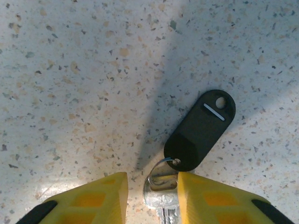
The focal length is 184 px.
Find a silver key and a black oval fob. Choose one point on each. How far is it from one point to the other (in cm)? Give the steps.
Silver key: at (161, 195), depth ≈ 10.1 cm
Black oval fob: at (200, 130), depth ≈ 9.6 cm
Gap in the image plane ≈ 4.2 cm
Depth gap = 10.1 - 9.6 = 0.5 cm
Distance = √(gap in the image plane² + depth gap²) = √(4.2² + 0.5²) = 4.2 cm
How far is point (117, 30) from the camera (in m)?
0.085
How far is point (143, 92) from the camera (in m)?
0.091
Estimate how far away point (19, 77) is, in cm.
8.3
